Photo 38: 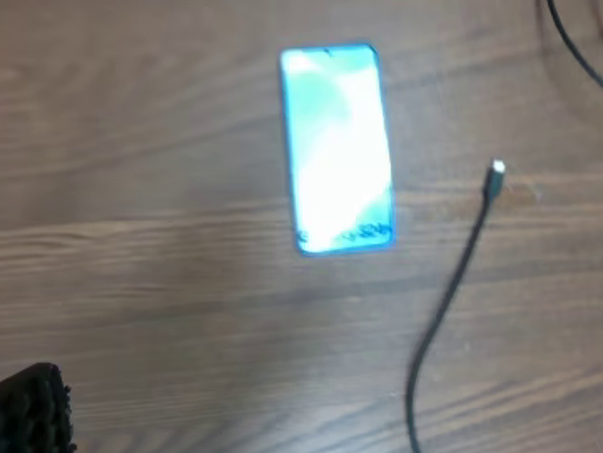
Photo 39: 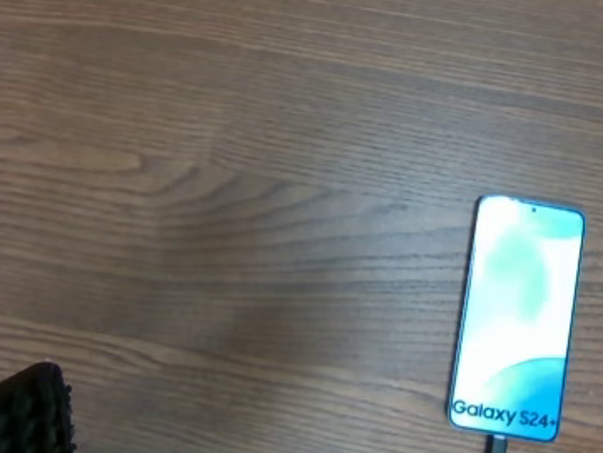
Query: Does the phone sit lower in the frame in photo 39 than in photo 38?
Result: Yes.
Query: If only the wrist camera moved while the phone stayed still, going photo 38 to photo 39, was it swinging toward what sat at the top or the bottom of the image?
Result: The top.
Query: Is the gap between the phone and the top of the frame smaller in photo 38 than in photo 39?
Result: Yes.
